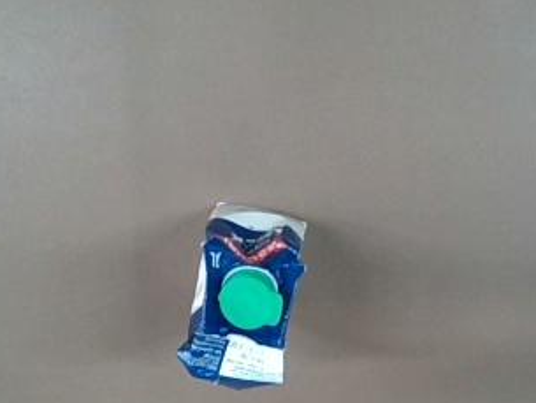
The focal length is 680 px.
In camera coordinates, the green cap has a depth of 371 mm.
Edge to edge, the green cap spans 32 mm.
